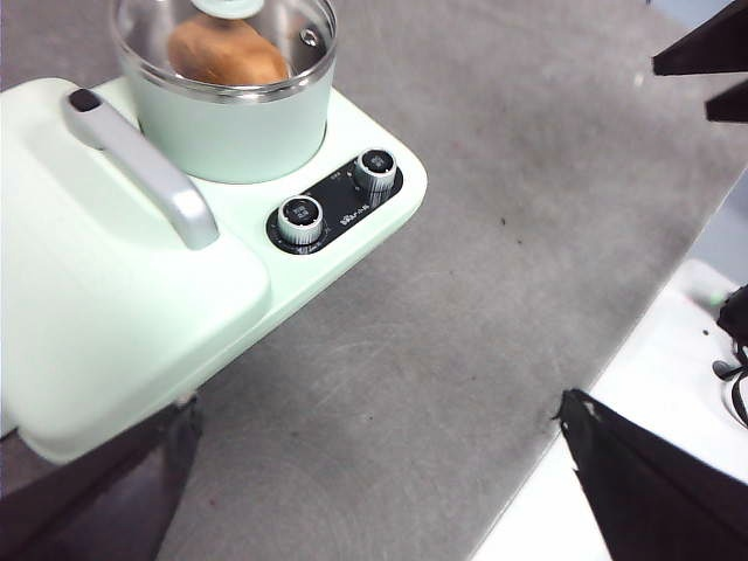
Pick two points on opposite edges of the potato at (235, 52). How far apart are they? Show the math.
True span ≈ 8.5 cm
Edge pixels: (168, 42), (286, 61)
Span in the image = √((286 − 168)² + (61 − 42)²) = 120 px
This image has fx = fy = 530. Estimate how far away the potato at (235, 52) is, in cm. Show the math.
Depth = focal length × true span / span in the image = 530 × 8.5 / 120 = 37.5 cm
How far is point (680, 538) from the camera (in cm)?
8.0
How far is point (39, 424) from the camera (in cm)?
28.0
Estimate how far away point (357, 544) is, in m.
0.35
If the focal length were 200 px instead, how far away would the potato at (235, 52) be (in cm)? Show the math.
Depth = focal length × true span / span in the image = 200 × 8.5 / 120 = 14.2 cm
